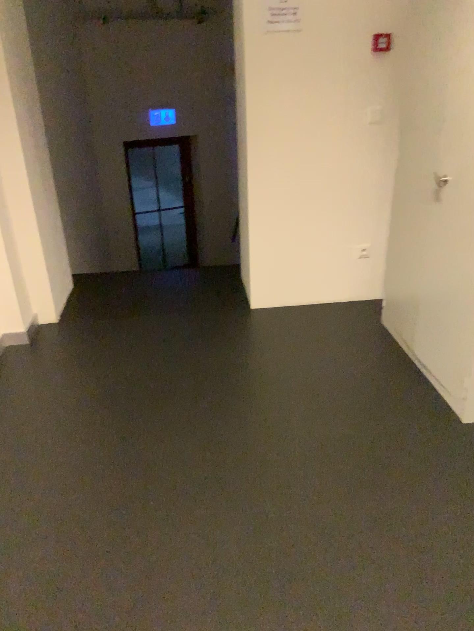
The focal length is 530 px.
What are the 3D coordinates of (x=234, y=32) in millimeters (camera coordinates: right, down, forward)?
(-7, -1452, 2752)

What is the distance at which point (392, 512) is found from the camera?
1816 mm

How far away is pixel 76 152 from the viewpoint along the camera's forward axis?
4625mm

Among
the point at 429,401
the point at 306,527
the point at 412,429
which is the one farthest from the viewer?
the point at 429,401

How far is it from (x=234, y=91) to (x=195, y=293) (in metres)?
1.38

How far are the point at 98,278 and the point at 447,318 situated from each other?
264cm

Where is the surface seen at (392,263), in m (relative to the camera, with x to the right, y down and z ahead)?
(0.88, -0.25, 2.96)

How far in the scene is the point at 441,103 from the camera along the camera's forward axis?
223cm

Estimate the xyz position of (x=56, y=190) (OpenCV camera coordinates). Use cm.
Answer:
(-143, -95, 419)

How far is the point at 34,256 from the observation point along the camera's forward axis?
3027mm

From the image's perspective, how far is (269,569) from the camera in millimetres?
1632

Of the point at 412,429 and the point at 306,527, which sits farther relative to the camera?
the point at 412,429

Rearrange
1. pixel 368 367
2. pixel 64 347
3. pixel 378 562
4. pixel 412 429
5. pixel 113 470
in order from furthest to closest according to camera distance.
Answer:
1. pixel 64 347
2. pixel 368 367
3. pixel 412 429
4. pixel 113 470
5. pixel 378 562

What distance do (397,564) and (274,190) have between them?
82.9 inches

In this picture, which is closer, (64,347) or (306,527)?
(306,527)

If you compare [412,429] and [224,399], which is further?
[224,399]

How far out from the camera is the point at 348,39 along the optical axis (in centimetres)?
278

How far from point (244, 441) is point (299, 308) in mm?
1355

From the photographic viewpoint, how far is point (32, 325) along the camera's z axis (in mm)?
3104

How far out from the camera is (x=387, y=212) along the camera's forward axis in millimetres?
3105

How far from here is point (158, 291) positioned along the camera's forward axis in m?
3.75

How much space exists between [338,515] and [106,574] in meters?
0.79

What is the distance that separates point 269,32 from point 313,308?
5.26ft
